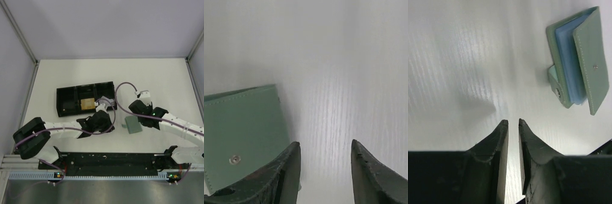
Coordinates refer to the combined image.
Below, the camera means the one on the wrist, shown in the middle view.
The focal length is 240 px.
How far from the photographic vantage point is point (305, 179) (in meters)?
0.240

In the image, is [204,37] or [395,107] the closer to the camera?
[204,37]

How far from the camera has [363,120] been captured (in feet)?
0.800

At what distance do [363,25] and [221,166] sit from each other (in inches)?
7.36

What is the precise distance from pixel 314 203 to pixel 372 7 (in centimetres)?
21.1

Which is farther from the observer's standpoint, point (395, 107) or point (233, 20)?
point (395, 107)

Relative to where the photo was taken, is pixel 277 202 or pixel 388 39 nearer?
pixel 277 202

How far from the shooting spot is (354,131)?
0.798ft

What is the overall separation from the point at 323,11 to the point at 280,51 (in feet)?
0.191

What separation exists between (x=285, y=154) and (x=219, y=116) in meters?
0.103

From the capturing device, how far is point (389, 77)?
0.245 metres

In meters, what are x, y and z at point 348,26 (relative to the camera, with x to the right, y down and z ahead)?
(0.042, -0.076, 0.237)

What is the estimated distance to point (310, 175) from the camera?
24.0 cm

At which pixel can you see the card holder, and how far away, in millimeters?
(236, 133), 204 millimeters

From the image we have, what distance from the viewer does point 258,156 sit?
21.2 centimetres

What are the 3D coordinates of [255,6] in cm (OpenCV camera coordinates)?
(-4.5, -8.6, 22.5)

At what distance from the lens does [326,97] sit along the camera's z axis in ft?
0.780

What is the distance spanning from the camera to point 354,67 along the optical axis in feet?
0.786
